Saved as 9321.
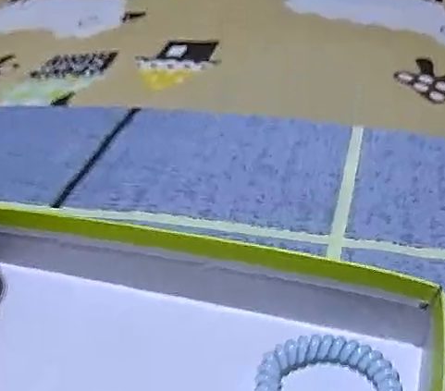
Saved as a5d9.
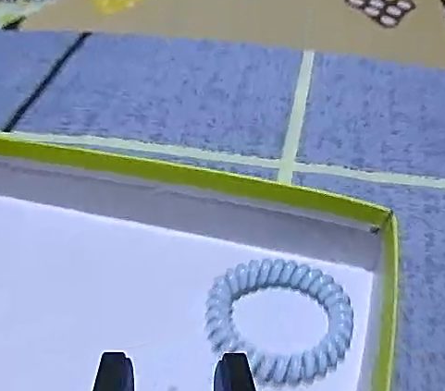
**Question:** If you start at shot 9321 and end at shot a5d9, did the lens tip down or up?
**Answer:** down

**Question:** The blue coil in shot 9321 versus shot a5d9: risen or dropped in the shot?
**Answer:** dropped

